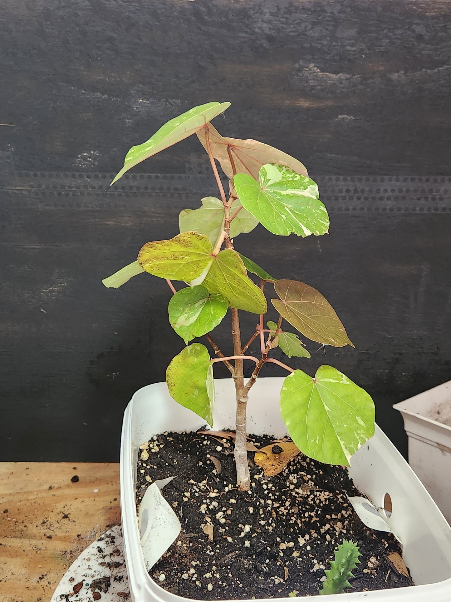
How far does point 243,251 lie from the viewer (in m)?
0.94

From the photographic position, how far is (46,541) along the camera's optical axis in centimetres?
79

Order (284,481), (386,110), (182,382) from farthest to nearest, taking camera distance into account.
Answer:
1. (386,110)
2. (284,481)
3. (182,382)

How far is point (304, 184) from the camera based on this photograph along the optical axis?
468 millimetres

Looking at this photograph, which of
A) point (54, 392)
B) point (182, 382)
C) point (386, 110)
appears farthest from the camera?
point (54, 392)

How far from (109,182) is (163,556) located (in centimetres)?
69

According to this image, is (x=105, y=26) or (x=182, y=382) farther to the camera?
(x=105, y=26)

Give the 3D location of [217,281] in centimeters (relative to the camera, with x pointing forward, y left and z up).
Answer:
(48, 1, 2)

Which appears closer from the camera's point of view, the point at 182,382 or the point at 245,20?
the point at 182,382

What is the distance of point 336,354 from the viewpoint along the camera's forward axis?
3.38ft

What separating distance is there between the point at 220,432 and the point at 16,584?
1.38 feet

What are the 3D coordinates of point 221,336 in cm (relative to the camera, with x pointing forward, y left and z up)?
(101, 1, -8)

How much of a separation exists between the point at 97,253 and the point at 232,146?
19.3 inches

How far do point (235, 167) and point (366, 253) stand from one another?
482mm

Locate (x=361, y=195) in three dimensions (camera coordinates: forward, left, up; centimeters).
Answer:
(91, -29, 23)

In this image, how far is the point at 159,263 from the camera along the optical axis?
455mm

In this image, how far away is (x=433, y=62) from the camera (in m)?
0.84

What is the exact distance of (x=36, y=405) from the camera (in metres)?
1.04

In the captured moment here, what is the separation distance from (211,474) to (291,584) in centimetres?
21

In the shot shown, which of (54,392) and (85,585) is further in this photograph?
(54,392)

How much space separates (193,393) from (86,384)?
560 mm

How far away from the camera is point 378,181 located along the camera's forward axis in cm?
90

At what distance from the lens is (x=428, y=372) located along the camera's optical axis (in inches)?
41.1
